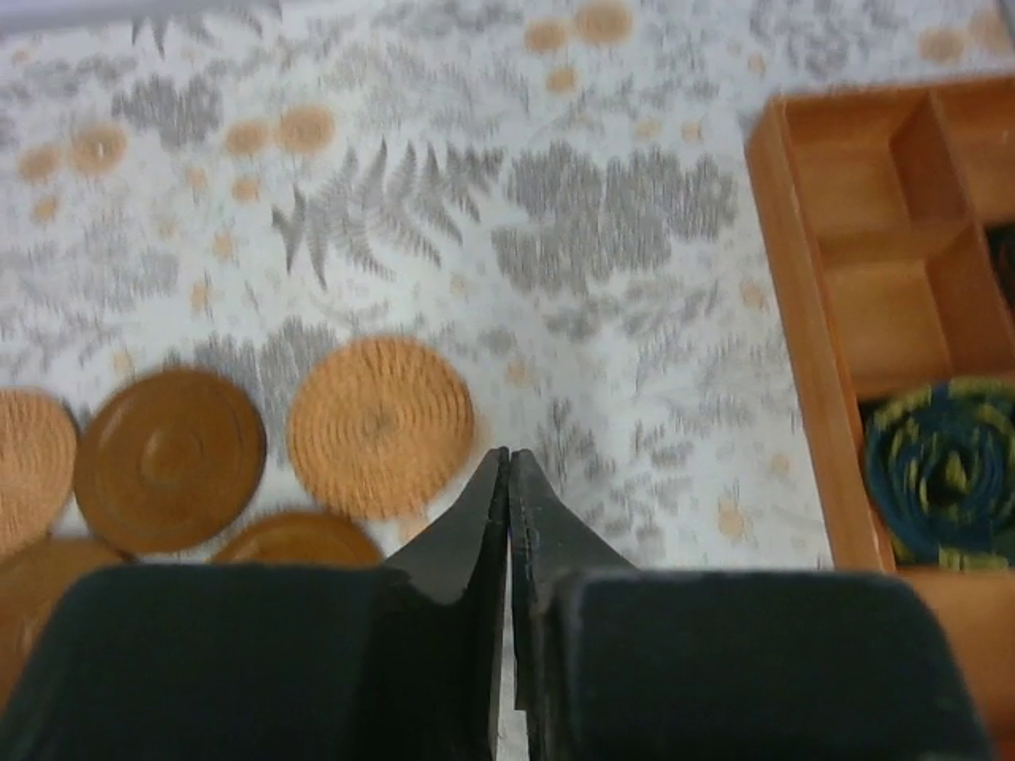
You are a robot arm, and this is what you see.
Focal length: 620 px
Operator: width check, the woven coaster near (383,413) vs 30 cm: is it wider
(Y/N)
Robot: N
